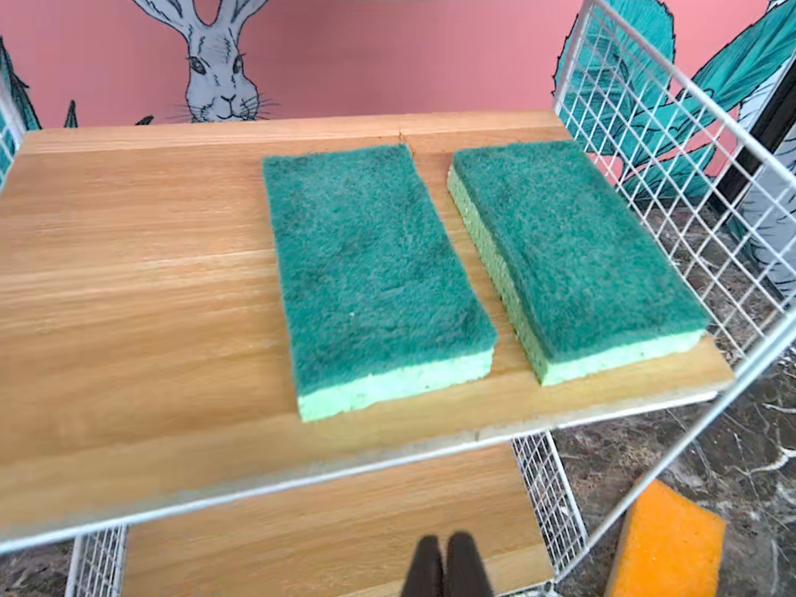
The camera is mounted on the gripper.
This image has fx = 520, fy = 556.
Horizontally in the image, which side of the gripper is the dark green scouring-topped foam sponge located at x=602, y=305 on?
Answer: right
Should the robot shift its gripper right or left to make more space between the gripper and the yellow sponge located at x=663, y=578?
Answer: left
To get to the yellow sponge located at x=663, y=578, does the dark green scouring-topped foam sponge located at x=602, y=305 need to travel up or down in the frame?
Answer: down
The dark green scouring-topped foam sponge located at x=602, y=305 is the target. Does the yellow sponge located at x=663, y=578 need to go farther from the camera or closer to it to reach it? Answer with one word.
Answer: closer
